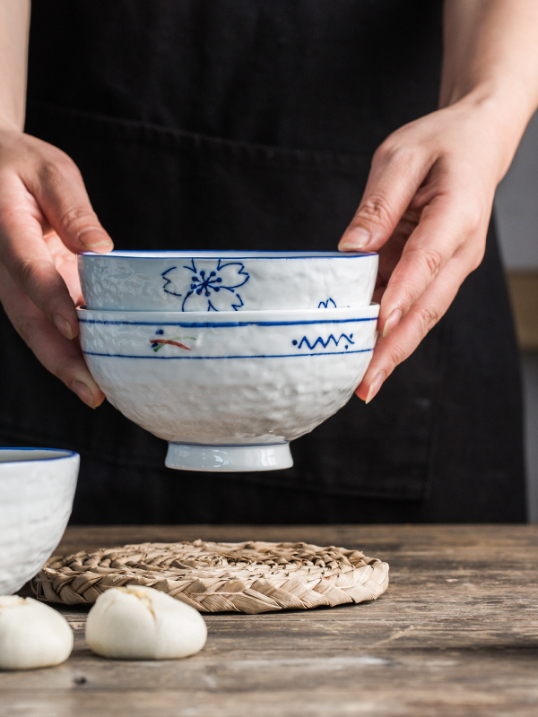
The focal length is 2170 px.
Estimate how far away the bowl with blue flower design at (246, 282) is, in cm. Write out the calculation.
Edge pixels: (80, 280), (376, 280)
Actual size: about 11.3 cm
Apparent size = 376 - 80 = 296 px
Distance from the camera = focal length * actual size / apparent size = 2170 * 11.3 / 296 = 82.8 cm
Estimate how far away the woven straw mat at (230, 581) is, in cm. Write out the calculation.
Edge pixels: (38, 572), (387, 581)
Actual size: about 14.2 cm
Apparent size = sqrt((387 - 38)^2 + (581 - 572)^2) = 349 px
Distance from the camera = focal length * actual size / apparent size = 2170 * 14.2 / 349 = 88.3 cm
